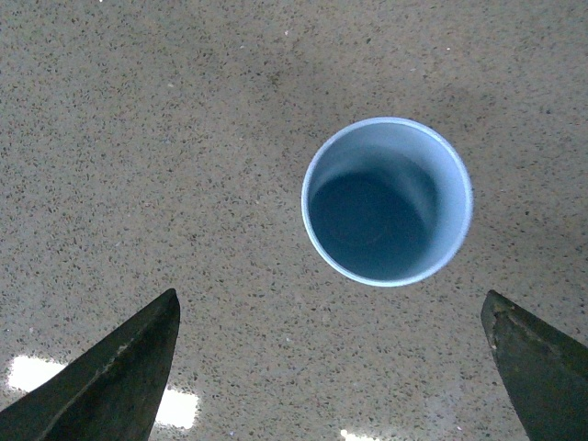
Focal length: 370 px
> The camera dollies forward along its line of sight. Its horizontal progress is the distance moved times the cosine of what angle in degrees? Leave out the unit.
84
